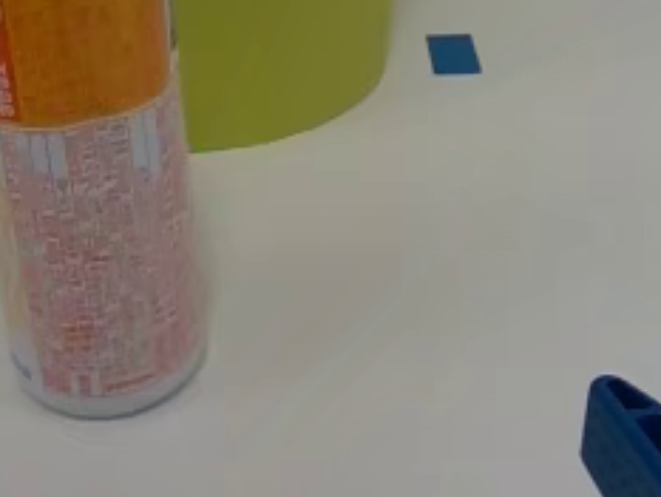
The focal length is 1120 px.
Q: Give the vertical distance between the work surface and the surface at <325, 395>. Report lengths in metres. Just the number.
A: 0.000
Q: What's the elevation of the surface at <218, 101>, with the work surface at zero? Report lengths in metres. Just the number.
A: 0.020
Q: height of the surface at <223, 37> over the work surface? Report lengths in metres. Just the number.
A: 0.045
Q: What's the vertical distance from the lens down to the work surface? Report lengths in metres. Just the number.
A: 0.202
